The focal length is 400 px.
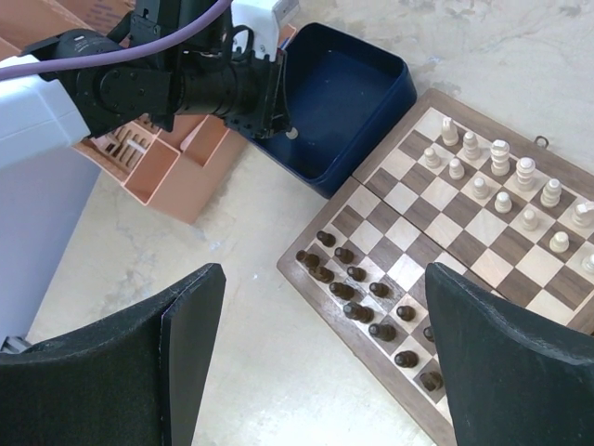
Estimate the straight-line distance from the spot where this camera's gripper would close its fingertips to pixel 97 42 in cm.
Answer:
28.0

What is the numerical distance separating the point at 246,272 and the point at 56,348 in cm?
47.6

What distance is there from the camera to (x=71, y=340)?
8.1 cm

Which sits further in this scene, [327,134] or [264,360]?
[327,134]

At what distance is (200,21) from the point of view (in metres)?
0.333

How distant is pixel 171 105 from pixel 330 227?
0.218m

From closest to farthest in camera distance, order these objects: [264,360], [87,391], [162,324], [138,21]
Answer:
1. [87,391]
2. [162,324]
3. [138,21]
4. [264,360]

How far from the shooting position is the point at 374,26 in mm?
576

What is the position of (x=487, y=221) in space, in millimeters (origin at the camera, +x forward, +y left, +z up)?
(396, -194, 1)

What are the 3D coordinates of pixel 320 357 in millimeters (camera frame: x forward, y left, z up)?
(461, -28, -154)

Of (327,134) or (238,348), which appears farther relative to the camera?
(327,134)

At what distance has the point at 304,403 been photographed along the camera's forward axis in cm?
45.3

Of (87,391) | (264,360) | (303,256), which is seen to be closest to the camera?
(87,391)

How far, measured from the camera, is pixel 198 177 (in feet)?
1.916

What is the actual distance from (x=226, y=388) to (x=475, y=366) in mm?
463

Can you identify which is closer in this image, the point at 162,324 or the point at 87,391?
the point at 87,391

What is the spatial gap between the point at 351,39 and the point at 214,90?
23.2cm

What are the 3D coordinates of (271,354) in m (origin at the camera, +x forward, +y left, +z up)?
(0.491, 0.030, -0.160)

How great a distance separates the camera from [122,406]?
0.260ft

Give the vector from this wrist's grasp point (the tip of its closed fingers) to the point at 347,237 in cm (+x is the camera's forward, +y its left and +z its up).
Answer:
(31.5, -4.9, 0.1)

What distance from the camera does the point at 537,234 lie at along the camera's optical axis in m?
0.370

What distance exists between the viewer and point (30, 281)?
2.421ft

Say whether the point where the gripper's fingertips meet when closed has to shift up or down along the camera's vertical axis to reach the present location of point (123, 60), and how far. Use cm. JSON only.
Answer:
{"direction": "up", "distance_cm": 13.9}

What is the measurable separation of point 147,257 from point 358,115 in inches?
15.21

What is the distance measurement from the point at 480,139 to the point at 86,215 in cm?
66.3

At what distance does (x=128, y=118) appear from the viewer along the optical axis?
13.33 inches

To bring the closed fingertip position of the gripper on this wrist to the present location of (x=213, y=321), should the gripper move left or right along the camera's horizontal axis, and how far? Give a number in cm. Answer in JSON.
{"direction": "left", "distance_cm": 3.8}
